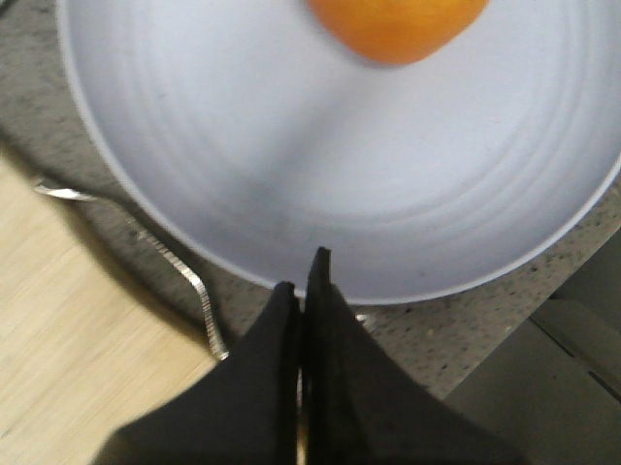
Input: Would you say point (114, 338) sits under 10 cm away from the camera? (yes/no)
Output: No.
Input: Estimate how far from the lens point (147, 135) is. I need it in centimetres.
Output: 19.8 cm.
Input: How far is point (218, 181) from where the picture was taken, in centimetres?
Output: 21.0 cm.
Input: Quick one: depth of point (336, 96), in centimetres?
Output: 20.9 cm.
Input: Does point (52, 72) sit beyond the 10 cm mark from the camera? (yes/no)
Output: Yes.
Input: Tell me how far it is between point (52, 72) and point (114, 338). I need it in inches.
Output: 4.7 in.
